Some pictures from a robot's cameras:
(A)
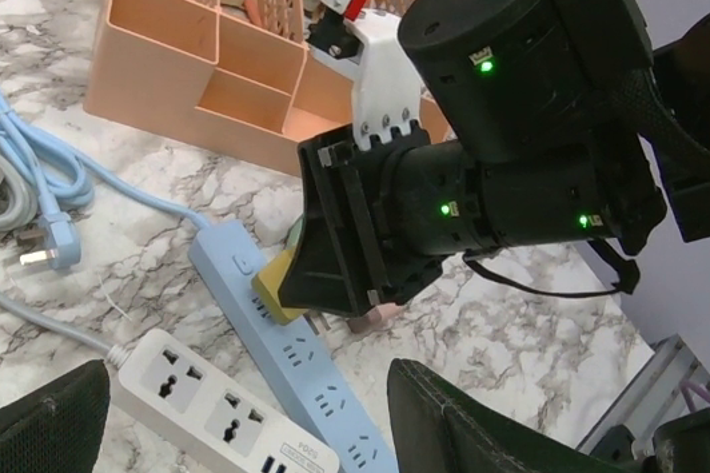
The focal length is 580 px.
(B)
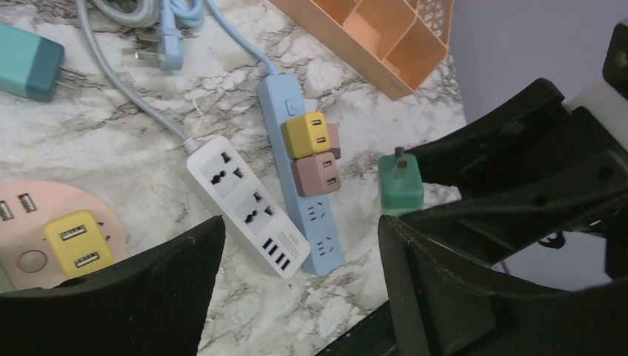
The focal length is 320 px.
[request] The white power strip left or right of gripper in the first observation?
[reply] left
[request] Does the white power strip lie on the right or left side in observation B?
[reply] left
